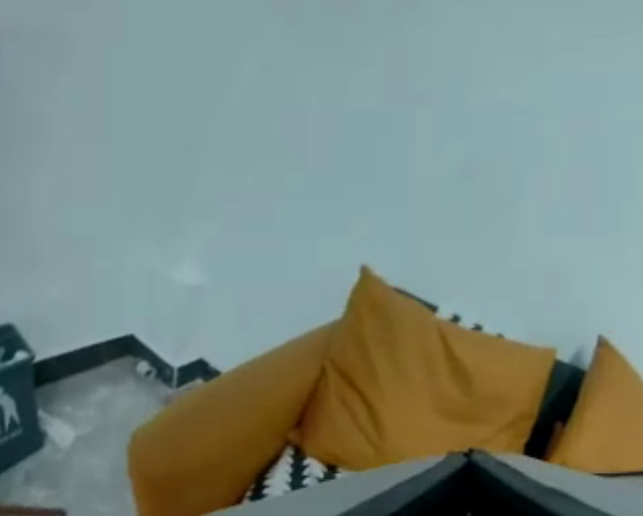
Question: If you measured straight from the spot at pixel (623, 191) to the spot at pixel (409, 187) with a ruler, what would you get?
Answer: ~595 mm

Question: Estimate how far from the lens the spot at pixel (379, 43) is.
Answer: ~850 mm

Question: What depth does the camera see the spot at pixel (409, 187) at?
Answer: ~808 mm

Question: Estimate the camera's range to the spot at pixel (627, 43).
Answer: ~511 mm

Question: depth of the spot at pixel (451, 106)
Answer: ~755 mm

Question: So how far away from us is the spot at pixel (585, 106) in this picture?
Answer: ~585 mm

Question: If you stretched a string from the spot at pixel (451, 106) straight to the spot at pixel (379, 43), how long would it be?
Answer: ~310 mm

